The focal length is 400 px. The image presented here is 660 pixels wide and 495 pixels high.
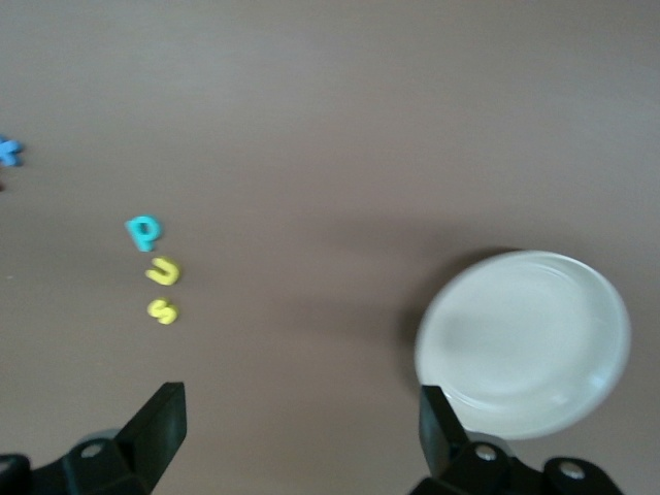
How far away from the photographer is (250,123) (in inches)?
13.66

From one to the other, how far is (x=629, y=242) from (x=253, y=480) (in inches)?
18.25

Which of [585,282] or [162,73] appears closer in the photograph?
[162,73]

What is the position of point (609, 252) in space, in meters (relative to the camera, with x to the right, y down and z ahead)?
(0.263, 0.003, 0.374)

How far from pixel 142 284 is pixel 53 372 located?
0.484ft

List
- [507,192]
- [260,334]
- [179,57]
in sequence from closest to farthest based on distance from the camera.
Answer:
1. [179,57]
2. [507,192]
3. [260,334]

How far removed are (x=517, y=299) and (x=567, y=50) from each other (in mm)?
222

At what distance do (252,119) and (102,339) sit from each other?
0.888 ft

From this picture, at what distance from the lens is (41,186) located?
0.363 m

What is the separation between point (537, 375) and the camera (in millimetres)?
405

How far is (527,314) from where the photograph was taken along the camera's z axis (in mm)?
387

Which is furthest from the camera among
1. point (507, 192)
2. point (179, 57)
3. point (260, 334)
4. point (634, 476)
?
point (634, 476)

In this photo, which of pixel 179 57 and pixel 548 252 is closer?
pixel 179 57

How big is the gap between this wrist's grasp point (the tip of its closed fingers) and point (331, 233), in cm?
22.2

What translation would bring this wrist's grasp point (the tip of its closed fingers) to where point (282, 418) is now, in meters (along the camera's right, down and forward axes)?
(-0.044, 0.122, 0.264)

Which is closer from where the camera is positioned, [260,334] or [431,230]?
[431,230]

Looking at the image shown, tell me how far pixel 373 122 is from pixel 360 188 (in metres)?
0.058

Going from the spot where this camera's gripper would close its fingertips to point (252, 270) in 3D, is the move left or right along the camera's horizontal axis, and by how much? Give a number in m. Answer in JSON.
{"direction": "left", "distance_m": 0.066}

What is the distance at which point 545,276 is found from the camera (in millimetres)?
375

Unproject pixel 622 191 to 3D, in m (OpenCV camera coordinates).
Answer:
(0.263, -0.053, 0.359)

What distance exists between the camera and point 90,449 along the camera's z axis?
10.5 centimetres

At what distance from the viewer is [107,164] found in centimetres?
35.8

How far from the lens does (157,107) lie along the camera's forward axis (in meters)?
0.344

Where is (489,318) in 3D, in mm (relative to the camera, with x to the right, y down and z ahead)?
(153, 67, 388)

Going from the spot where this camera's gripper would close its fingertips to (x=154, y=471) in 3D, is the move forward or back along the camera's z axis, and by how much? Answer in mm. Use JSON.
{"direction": "back", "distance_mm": 41}

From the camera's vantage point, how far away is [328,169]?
0.357m

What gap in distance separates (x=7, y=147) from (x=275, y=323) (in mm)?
285
